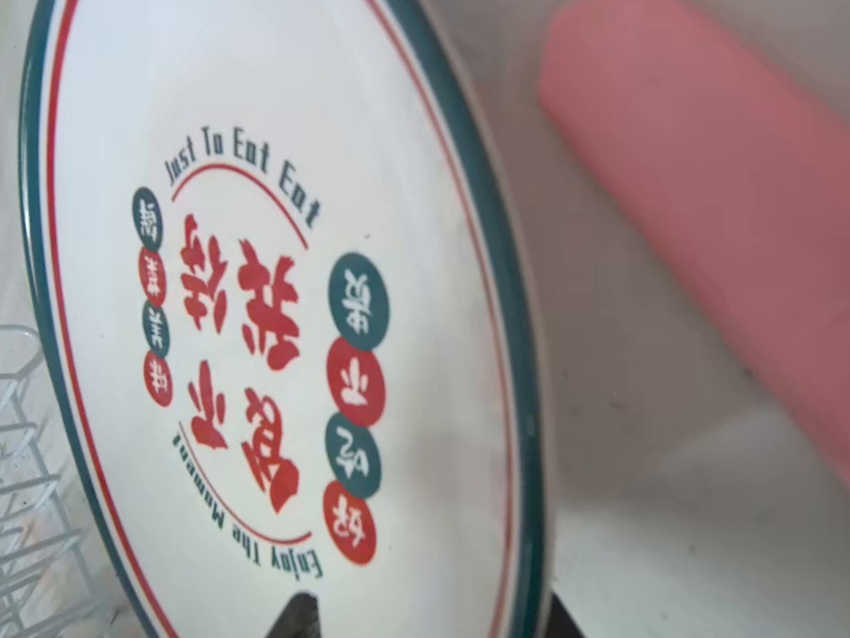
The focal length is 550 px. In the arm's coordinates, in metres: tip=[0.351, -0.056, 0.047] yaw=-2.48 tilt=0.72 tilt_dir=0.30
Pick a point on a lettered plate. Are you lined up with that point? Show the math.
Lettered plate: pixel (282, 311)
Going straight down, the gripper lands at: (448, 591)
Gap right in the image ≈ -0.055 m
Gap up in the image ≈ 0.040 m
Image right, in the arm's axes = (cos(yaw), sin(yaw)) = (cos(-2.48), sin(-2.48)) = (-0.789, -0.614)
Image up, in the arm's axes = (-sin(yaw), cos(yaw)) = (0.614, -0.789)
Move = gap right × image right + gap up × image up = -0.055 × (-0.789, -0.614) + 0.040 × (0.614, -0.789) = (0.068, 0.002) m
New position = tip + move = (0.351, -0.056) + (0.068, 0.002) = (0.419, -0.054) m
Distance to move = √(0.068² + 0.002²) = 0.068 m
Lined up (within 0.02 m)? 0.068 ≥ 0.02, so no
